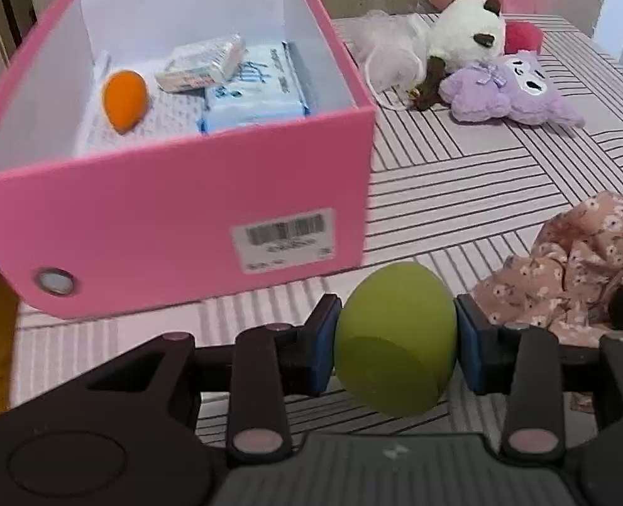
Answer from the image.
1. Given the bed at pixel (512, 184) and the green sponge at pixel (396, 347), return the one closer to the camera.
The green sponge.
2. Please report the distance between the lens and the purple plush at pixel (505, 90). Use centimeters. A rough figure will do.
34 centimeters.
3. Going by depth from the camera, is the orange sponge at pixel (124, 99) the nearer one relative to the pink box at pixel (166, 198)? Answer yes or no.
No.
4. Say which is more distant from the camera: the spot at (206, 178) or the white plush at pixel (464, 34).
The white plush at pixel (464, 34).
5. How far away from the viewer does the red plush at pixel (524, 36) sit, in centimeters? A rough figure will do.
39 centimeters.
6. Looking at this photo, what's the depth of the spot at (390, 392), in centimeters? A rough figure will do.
14 centimeters.
